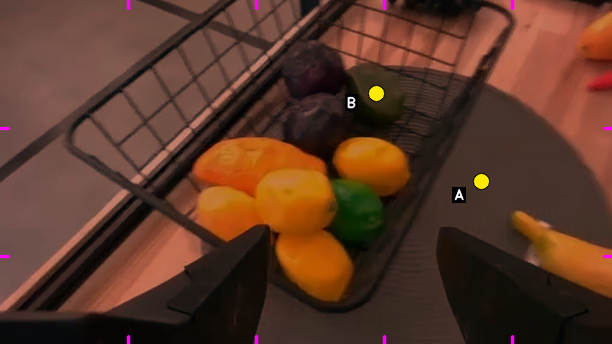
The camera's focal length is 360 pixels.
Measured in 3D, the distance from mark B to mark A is 13.6 cm.
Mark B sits 37.2 cm from the camera.
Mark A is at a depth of 33.6 cm.
